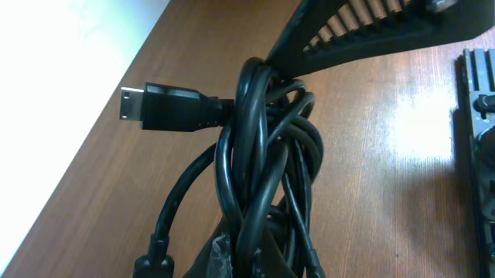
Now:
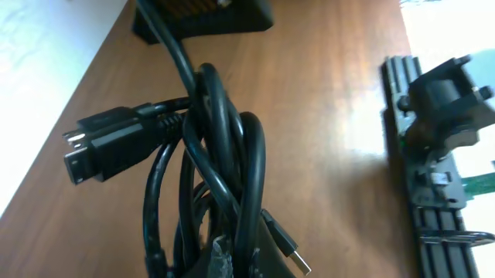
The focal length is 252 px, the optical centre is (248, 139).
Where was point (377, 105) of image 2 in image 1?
[448, 103]
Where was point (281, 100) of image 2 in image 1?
[336, 89]
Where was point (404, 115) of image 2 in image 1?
[482, 117]
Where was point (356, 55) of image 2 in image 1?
hidden
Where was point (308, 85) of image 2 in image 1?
[368, 75]
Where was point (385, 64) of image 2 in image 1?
[462, 58]
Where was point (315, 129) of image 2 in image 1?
[372, 123]
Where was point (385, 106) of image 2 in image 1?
[457, 106]
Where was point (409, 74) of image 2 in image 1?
[492, 71]
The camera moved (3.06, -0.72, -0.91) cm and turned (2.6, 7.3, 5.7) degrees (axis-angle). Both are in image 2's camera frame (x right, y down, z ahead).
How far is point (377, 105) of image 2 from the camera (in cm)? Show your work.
Match in image 1: (448, 103)
Lens distortion: small
Corrected for the turn = (448, 103) rotated by (-2.6, -7.3, -5.7) degrees = (396, 101)
Disparity in x = 396 − 377 = 19 px
Pixels from centre = 396 − 248 = 148 px
Depth = (focal length × move right − pixels from centre × move ahead) ÷ disparity = (252 × 3.06 − 148 × (-0.91)) ÷ 19 = (771.12 − (-134.68)) ÷ 19 = 905.8 ÷ 19 = 47.7 cm
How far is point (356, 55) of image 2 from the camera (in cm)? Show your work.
Match in image 1: hidden, so can't triangulate
Depth ≈ 54.2 cm
